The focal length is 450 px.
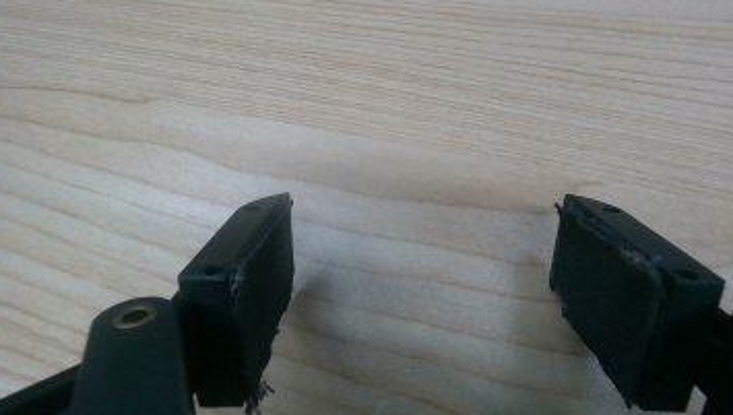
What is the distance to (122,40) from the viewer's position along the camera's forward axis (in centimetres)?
16.9

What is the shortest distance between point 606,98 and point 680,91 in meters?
0.023

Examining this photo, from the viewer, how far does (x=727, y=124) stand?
129 millimetres

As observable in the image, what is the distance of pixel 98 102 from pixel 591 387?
0.556 feet

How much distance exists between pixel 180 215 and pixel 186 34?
79 mm

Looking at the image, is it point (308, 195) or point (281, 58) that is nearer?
point (308, 195)

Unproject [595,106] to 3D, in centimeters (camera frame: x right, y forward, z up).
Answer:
(7.1, 13.6, 3.1)

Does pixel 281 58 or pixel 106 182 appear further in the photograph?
pixel 281 58

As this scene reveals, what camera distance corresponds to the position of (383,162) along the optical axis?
0.132m

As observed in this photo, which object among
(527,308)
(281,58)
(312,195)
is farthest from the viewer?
(281,58)

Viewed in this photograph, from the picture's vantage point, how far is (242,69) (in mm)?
156

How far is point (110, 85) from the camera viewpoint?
0.517 ft

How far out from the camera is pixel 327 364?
0.105 m

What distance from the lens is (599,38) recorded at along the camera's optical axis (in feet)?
0.492

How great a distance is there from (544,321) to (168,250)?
0.326 feet

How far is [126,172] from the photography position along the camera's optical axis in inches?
5.43

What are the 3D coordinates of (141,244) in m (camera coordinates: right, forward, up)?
(-0.062, 0.125, -0.010)

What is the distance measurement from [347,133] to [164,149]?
0.189 ft

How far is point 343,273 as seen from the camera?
0.116 m

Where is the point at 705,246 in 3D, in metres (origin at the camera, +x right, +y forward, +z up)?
(0.086, 0.111, -0.010)

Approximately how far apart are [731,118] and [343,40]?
125mm

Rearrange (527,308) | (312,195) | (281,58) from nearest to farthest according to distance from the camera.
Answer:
1. (527,308)
2. (312,195)
3. (281,58)

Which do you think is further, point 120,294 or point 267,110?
point 267,110
